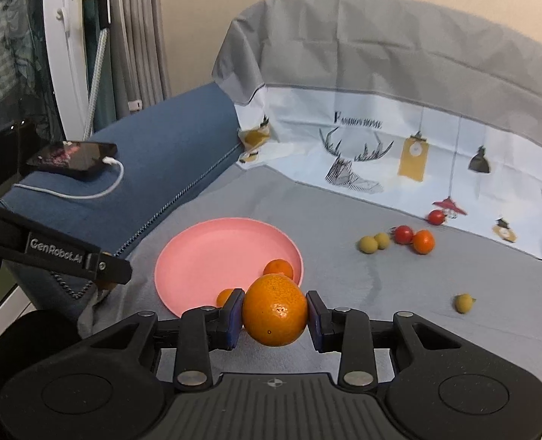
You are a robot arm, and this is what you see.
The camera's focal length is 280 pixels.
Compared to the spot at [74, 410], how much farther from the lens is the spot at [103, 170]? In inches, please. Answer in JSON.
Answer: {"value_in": 11.7}
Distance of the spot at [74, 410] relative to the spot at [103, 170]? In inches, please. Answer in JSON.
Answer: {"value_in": 14.5}
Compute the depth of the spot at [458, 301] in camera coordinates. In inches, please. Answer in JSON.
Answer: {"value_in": 12.5}
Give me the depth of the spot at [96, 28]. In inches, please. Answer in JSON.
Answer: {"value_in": 23.9}
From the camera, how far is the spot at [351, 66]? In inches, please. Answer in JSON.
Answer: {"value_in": 22.3}
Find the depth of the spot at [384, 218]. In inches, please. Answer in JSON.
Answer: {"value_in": 19.0}
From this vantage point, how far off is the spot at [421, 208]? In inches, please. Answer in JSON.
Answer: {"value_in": 19.7}
